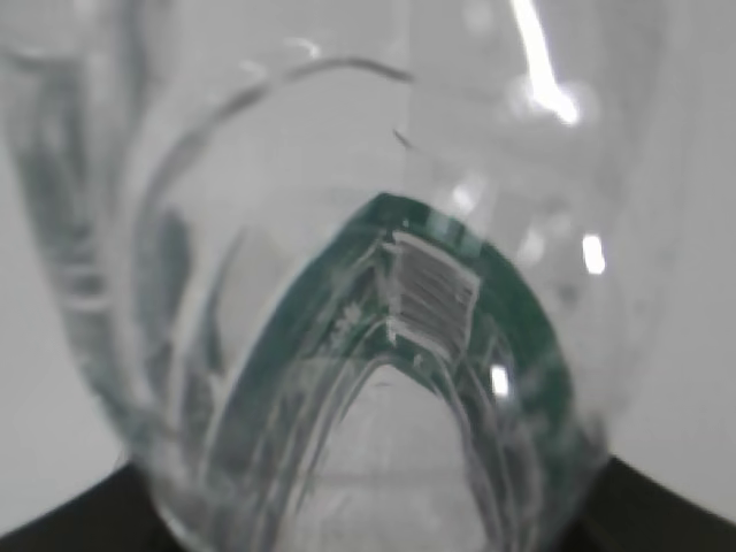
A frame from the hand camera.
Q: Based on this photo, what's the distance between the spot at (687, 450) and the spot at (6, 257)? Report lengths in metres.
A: Looks like 0.342m.
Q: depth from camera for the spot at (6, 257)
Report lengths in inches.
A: It's about 10.1in away.
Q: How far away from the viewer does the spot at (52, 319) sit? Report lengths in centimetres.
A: About 28.6cm from the camera.
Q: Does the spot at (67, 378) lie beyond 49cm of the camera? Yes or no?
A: no
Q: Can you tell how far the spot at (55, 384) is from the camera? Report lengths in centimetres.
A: I'd estimate 29.7cm.
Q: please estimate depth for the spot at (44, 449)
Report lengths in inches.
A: That's 11.8in.
